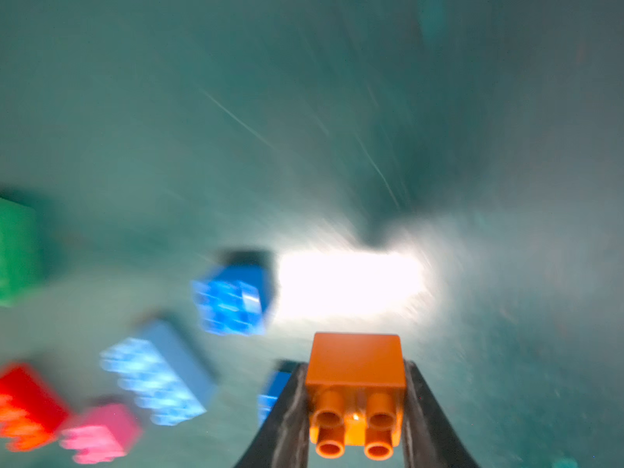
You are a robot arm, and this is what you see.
Find the depth of the orange brick seen at (356, 364). Report lengths in millimetres.
=> 85 millimetres
The orange brick seen at (356, 364) less wide than 60 millimetres? (yes/no)
=> yes
Estimate how far from the lens the blue brick seen at (231, 296) is. Report lengths in millimetres.
=> 151 millimetres
